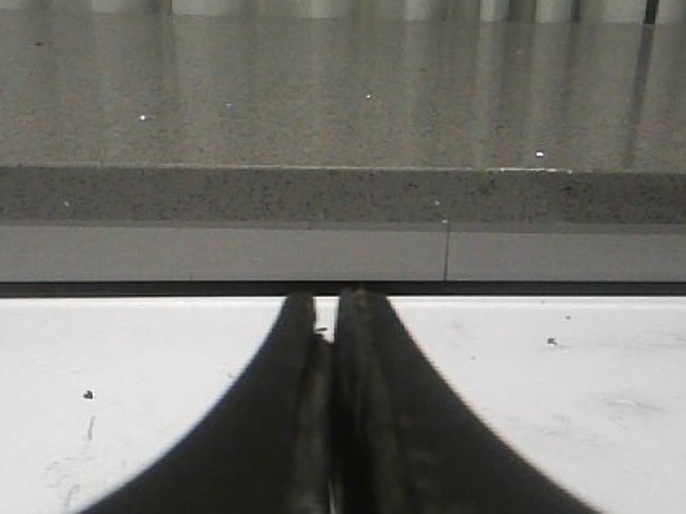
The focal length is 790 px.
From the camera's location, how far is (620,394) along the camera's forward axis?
0.467 m

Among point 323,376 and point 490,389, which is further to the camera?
point 490,389

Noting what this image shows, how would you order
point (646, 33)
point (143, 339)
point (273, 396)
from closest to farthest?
point (273, 396) → point (143, 339) → point (646, 33)

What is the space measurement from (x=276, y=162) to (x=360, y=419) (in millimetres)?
445

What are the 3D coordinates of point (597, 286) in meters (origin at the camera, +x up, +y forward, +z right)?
(-0.020, 0.581, 0.183)

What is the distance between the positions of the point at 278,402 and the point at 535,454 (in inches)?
14.12

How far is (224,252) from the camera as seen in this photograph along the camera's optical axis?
1.811 feet

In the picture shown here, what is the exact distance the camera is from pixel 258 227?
1.780 feet

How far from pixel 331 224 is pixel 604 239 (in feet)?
0.625

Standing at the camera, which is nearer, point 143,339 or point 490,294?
point 143,339

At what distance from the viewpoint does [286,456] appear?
0.075 m

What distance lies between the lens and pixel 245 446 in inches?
3.03

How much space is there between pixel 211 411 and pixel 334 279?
0.483 meters

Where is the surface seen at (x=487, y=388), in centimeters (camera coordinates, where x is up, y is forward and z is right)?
(-7.4, 46.8, 8.3)

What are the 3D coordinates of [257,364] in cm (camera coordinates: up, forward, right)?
(-1.3, 9.8, -1.0)

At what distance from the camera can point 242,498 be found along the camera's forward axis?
0.222ft

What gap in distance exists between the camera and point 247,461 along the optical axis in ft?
0.243

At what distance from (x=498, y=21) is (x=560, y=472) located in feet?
2.753

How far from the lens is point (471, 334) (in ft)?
1.709

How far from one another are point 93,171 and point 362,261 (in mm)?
192

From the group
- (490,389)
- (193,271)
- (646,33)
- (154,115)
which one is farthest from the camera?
(646,33)

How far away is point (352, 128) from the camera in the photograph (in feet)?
1.976

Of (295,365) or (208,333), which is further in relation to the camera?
(208,333)
